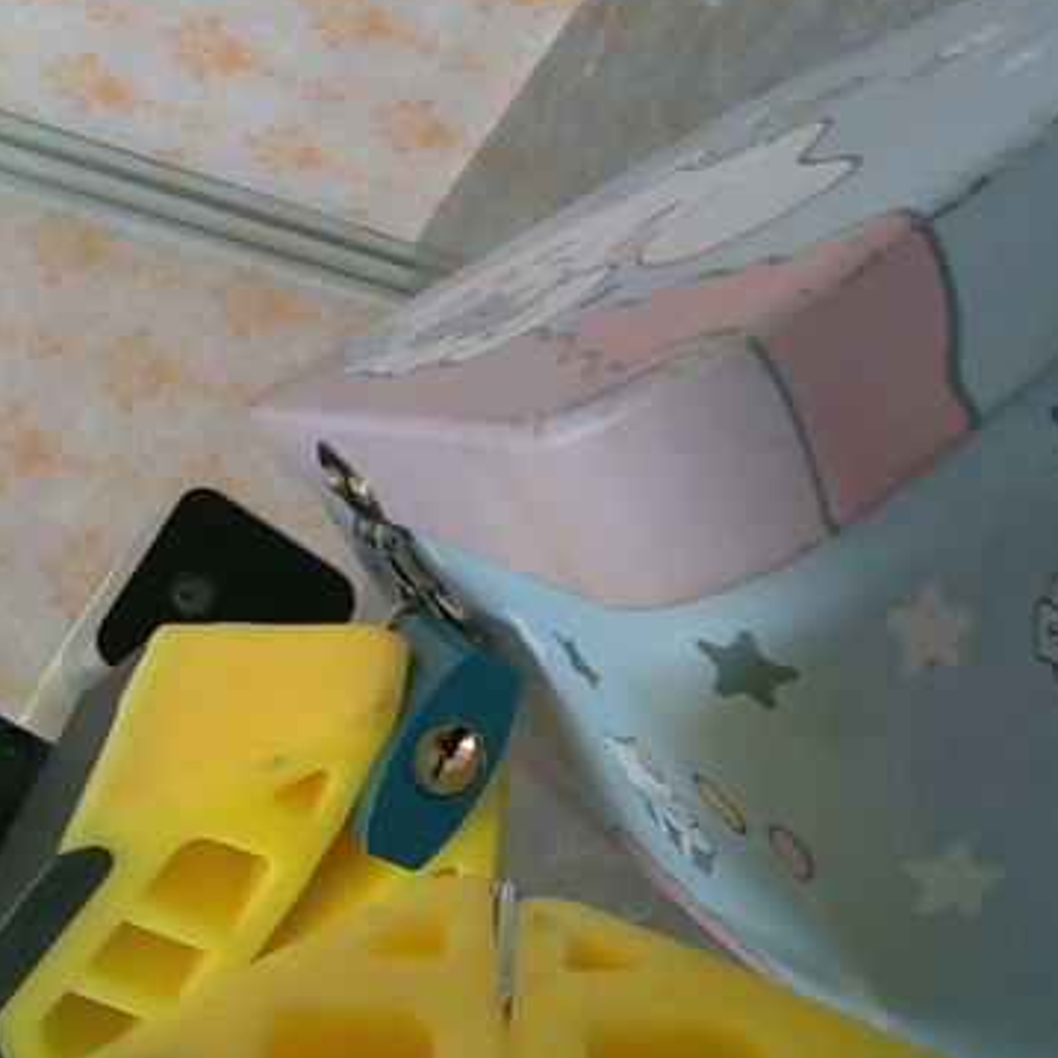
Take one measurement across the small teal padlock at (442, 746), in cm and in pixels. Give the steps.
Actual size ~ 1.2 cm
Edges: (393, 734), (499, 760)
Size in the image = sqrt((499 - 393)**2 + (760 - 734)**2) = 109 px
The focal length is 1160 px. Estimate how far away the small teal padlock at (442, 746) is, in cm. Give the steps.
Depth = focal length * actual size / size in the image = 1160 * 1.2 / 109 = 12.8 cm
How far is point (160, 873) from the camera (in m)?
0.12
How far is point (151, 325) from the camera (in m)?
0.76
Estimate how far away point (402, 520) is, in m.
0.13
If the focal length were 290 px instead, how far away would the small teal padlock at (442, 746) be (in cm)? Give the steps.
Depth = focal length * actual size / size in the image = 290 * 1.2 / 109 = 3.2 cm
